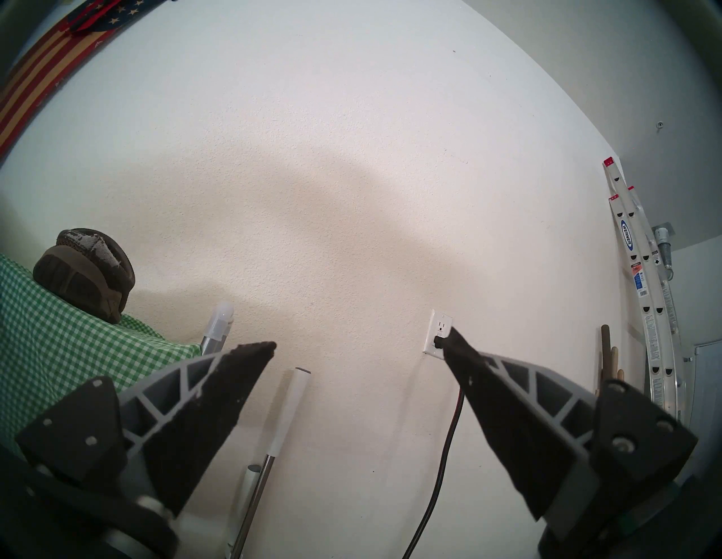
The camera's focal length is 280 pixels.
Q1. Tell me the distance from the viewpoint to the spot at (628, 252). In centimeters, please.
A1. 128.5

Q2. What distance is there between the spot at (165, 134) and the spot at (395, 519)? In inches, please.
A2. 38.8

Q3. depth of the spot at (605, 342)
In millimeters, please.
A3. 984

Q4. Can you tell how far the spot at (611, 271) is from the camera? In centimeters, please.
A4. 121.7

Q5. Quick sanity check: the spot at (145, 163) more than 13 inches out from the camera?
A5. Yes

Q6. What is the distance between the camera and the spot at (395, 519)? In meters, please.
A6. 0.532

